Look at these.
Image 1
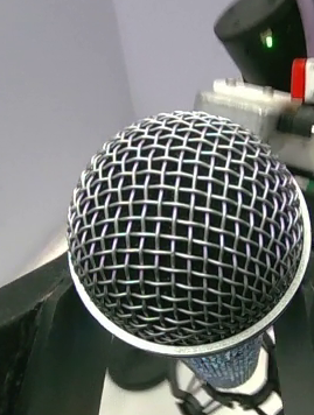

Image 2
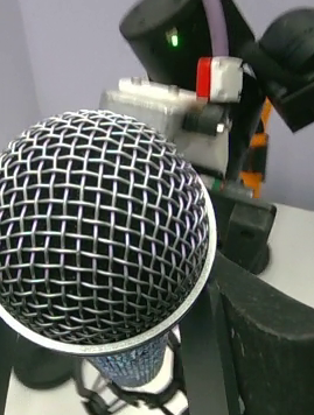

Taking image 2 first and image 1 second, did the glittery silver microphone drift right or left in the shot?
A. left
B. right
B.
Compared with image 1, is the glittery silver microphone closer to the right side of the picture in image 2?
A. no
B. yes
A.
